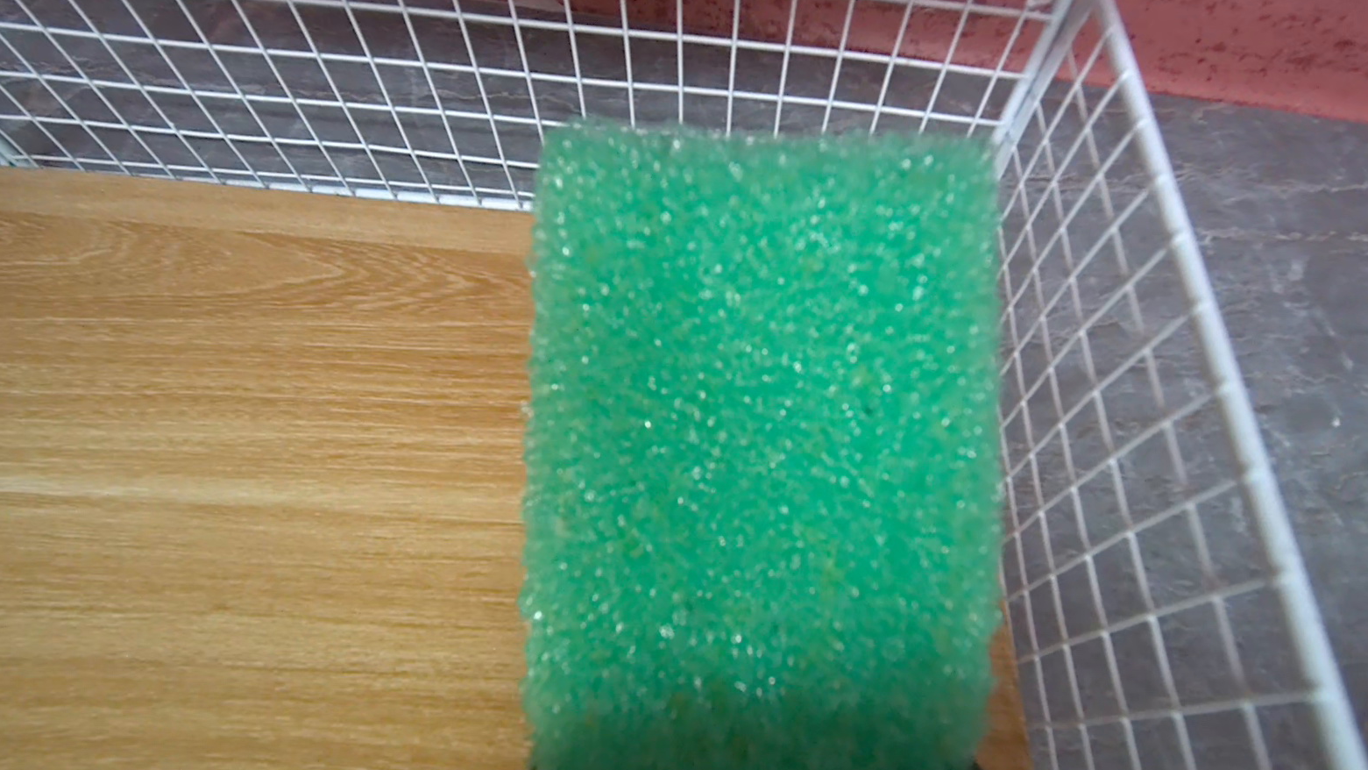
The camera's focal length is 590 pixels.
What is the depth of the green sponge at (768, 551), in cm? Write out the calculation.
Physical size ≈ 6.2 cm
Edge pixels: (526, 546), (996, 556)
Size in pixels = √((996 - 526)² + (556 - 546)²) = 470 px
Depth = focal length · physical size / size in pixels = 590 · 6.2 / 470 = 7.8 cm
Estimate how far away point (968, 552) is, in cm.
7.8
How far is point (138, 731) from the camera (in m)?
0.115
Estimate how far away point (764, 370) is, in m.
0.079
